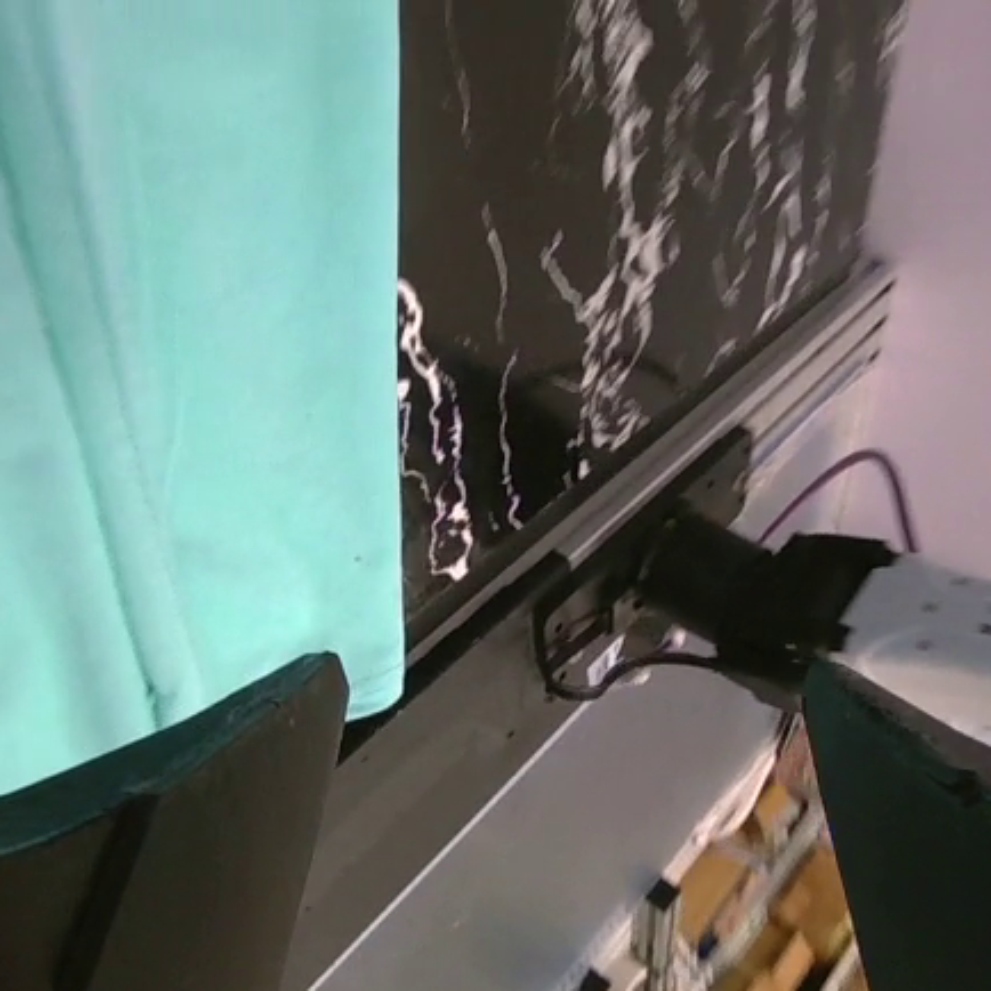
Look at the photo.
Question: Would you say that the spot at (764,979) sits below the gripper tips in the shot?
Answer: Yes.

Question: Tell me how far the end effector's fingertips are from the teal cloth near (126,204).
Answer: The gap between the jaw tips and the teal cloth near (126,204) is about 6.3in.

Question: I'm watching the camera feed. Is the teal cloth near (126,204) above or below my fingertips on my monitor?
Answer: In the 2D image, the teal cloth near (126,204) is above the fingertips.

